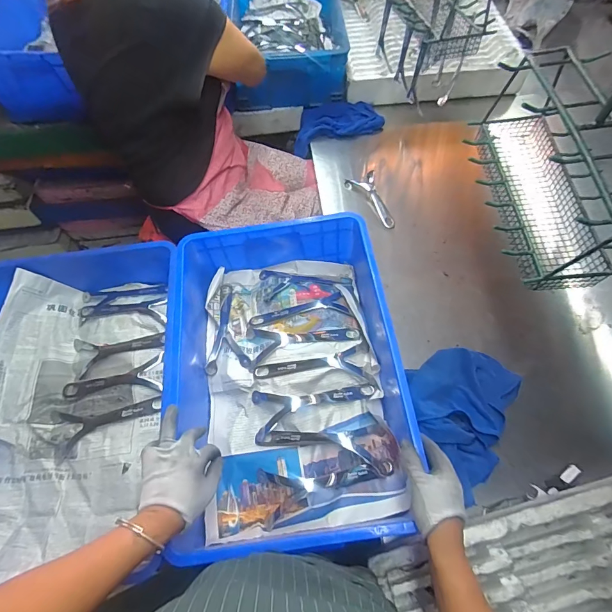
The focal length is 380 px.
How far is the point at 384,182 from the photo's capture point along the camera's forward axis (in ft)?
4.021

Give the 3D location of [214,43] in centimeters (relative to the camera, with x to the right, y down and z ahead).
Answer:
(-16.7, -47.9, 68.4)

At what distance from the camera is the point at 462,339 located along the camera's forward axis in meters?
0.808

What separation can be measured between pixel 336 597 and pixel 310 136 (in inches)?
43.01

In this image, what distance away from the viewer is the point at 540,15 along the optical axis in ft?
3.985

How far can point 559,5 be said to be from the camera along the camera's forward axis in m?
1.311

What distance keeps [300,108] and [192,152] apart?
49.3 cm

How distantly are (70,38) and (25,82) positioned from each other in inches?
22.11

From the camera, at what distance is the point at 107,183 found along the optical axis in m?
1.390

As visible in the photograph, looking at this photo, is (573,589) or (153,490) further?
(573,589)

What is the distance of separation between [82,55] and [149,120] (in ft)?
0.469

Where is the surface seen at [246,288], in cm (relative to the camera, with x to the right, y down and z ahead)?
(-12.7, -3.7, 79.5)

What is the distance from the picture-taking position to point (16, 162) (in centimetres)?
125.1

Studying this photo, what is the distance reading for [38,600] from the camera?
31.9 centimetres

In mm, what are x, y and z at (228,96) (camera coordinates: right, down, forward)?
(-234, -628, 1127)

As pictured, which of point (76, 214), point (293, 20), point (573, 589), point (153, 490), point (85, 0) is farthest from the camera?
point (76, 214)

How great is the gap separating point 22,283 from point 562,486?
1.019 m

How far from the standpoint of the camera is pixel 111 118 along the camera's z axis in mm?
741

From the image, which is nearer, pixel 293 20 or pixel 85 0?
pixel 85 0

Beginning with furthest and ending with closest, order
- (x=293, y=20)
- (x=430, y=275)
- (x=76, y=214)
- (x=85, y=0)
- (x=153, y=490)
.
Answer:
1. (x=76, y=214)
2. (x=293, y=20)
3. (x=430, y=275)
4. (x=85, y=0)
5. (x=153, y=490)

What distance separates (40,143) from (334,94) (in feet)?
3.141

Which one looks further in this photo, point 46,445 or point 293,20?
point 293,20

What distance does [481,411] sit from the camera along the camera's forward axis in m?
0.708
